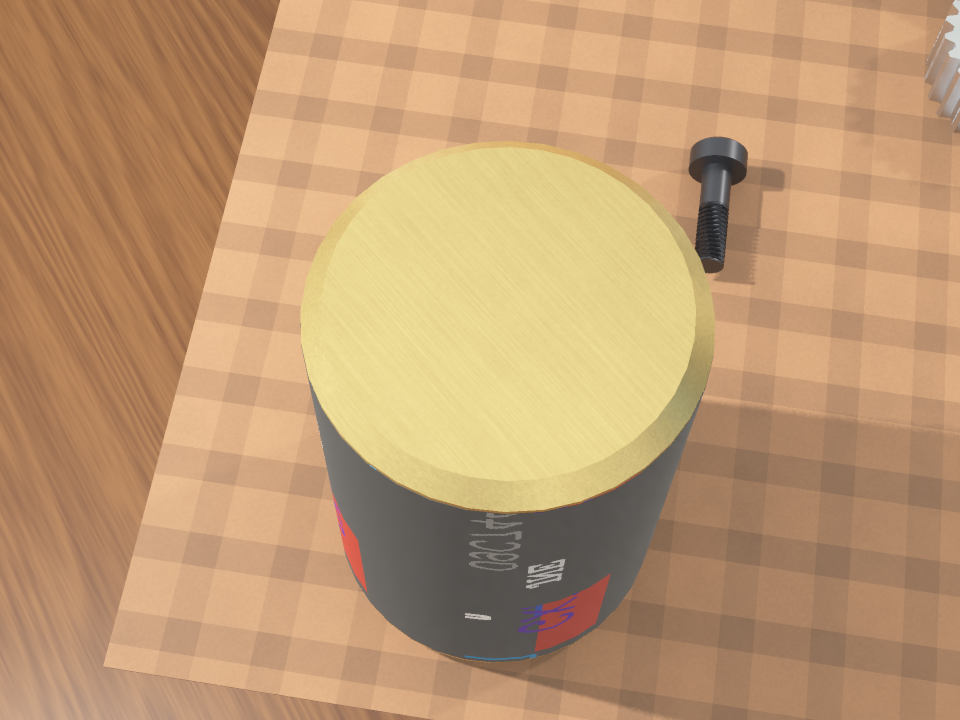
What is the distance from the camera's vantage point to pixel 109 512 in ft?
3.464

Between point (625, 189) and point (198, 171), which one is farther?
point (198, 171)

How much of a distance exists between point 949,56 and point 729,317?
0.304ft

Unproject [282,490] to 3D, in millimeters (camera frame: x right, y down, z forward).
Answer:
(-48, 32, 370)

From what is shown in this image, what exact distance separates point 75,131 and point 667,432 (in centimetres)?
100.8

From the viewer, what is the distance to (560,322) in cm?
26.8

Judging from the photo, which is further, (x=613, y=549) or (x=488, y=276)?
(x=613, y=549)

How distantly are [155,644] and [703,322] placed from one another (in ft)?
0.523

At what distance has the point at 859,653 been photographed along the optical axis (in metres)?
0.355

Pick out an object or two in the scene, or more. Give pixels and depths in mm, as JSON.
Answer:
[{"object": "bolt", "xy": [716, 182], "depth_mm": 396}]

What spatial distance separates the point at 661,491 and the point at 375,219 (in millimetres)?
75

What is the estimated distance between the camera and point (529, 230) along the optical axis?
27.5cm

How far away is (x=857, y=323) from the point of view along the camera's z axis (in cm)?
39.2

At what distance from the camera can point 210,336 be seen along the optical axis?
38.8 cm

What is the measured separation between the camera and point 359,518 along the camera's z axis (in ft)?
0.976

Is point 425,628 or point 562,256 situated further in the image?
point 425,628

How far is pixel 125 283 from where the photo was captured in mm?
1133

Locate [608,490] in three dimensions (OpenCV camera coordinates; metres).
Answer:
(0.022, 0.022, 0.259)
